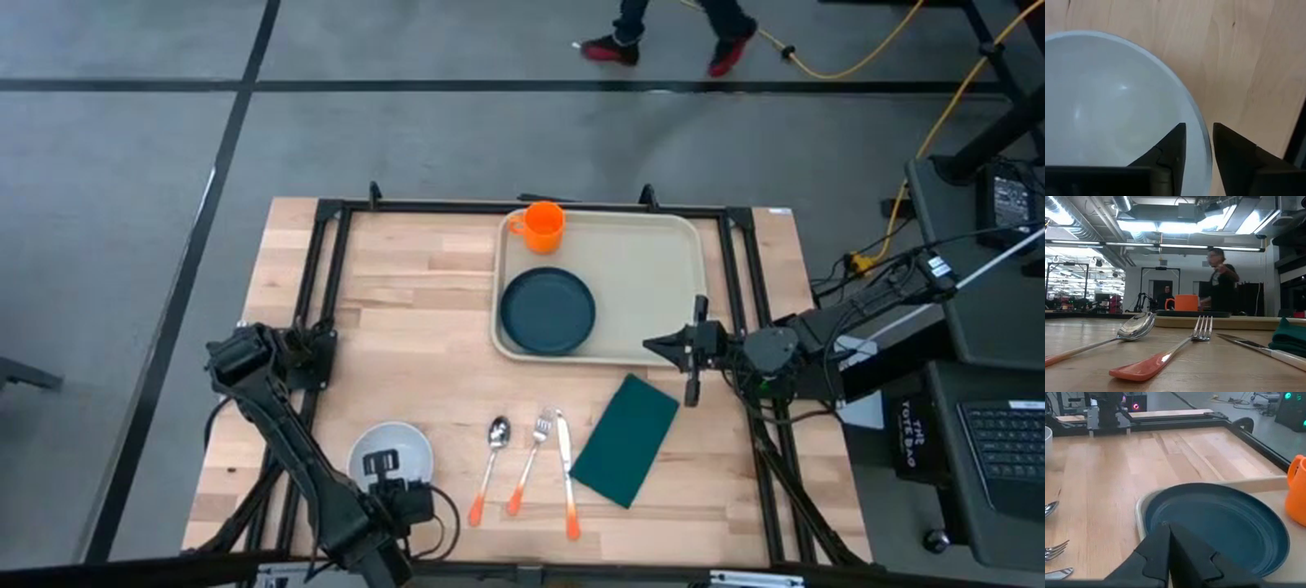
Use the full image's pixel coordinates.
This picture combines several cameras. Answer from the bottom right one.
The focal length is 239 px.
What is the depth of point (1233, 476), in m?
0.504
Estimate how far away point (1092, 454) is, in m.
0.584
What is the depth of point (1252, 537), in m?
0.335
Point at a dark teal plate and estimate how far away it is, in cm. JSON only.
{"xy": [1222, 528], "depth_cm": 35.4}
